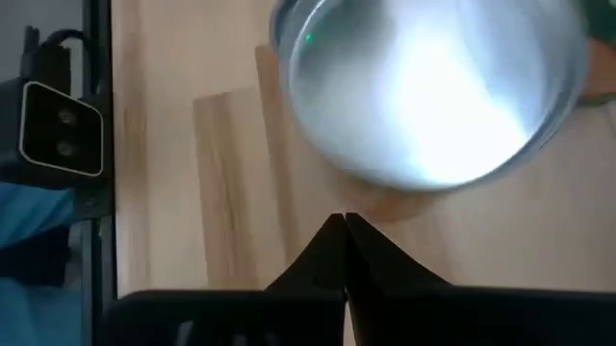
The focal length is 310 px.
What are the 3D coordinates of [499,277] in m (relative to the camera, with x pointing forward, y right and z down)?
(0.151, 0.090, 0.049)

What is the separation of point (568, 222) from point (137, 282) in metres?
0.228

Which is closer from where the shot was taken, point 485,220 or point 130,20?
point 485,220

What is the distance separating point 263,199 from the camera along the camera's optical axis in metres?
0.177

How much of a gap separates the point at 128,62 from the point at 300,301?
0.764ft

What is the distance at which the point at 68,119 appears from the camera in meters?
0.162

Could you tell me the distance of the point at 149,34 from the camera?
213 mm

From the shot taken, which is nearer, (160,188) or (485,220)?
(485,220)

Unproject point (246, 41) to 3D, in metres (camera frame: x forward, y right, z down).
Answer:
(0.200, -0.042, -0.085)

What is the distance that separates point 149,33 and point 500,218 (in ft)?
0.800

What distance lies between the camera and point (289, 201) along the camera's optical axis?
174 mm

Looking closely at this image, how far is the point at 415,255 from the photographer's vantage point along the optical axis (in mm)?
159

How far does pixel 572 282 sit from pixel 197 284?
0.186 metres

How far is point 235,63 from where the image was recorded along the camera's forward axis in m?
0.198

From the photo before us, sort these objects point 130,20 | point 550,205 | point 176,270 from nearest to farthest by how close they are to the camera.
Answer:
point 550,205
point 176,270
point 130,20

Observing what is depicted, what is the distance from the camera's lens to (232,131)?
188 mm

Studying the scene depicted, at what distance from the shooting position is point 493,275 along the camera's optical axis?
151 millimetres

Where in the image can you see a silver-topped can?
[434,91]
